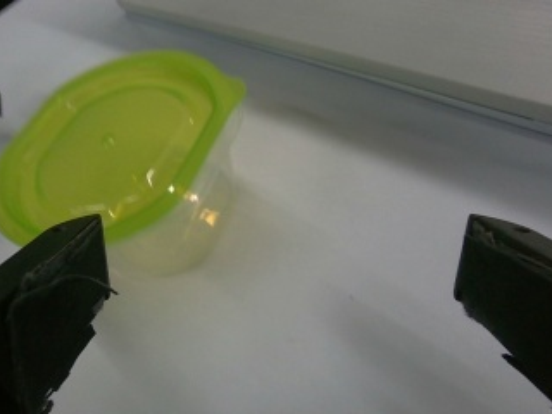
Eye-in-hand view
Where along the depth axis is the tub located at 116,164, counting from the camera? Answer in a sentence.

The tub located at 116,164 lies at roughly 16.7cm from the camera.

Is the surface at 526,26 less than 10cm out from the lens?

No.

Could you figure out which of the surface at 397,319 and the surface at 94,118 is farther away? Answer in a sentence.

In terms of distance to the camera, between the surface at 397,319 and the surface at 94,118 the larger belongs to the surface at 94,118.

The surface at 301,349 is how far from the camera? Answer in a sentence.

The image puts the surface at 301,349 at a depth of 14.9cm.

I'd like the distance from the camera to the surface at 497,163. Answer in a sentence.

Seen from the camera, the surface at 497,163 lies at a depth of 17.3cm.

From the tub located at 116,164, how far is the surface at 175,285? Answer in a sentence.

The segment joining the tub located at 116,164 and the surface at 175,285 has a length of 6.3cm.

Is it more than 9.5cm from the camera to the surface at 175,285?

Yes.

